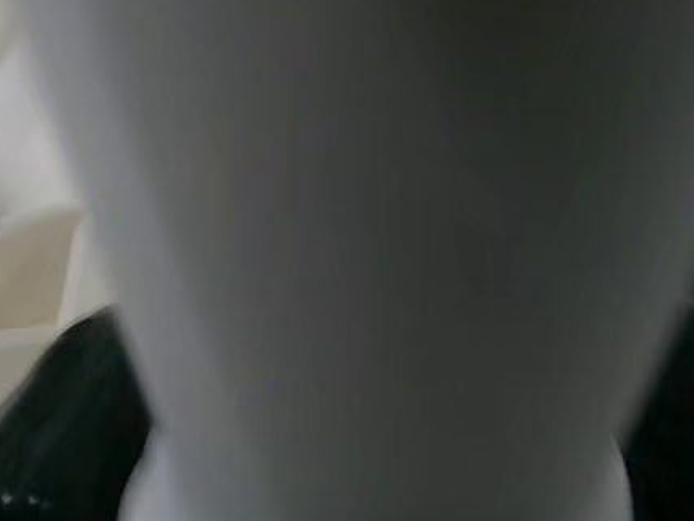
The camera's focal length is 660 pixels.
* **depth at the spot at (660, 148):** 3 in.
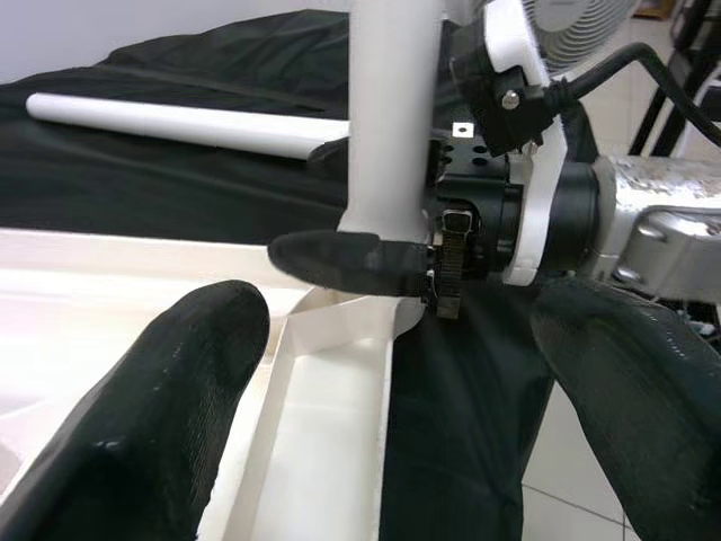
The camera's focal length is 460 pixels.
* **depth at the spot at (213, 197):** 14 in.
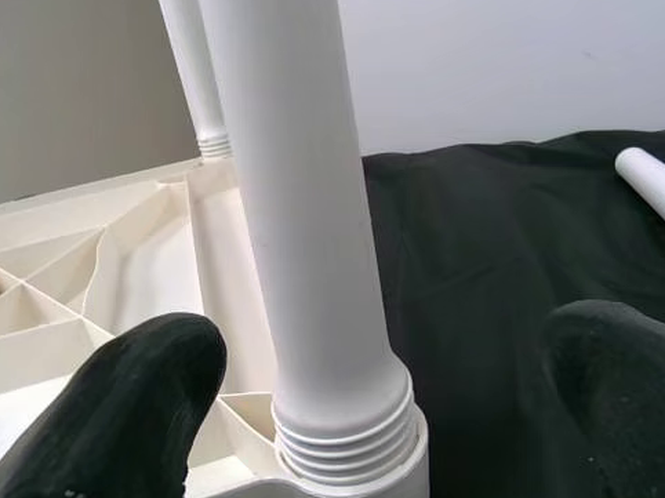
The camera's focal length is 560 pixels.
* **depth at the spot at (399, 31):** 20 in.
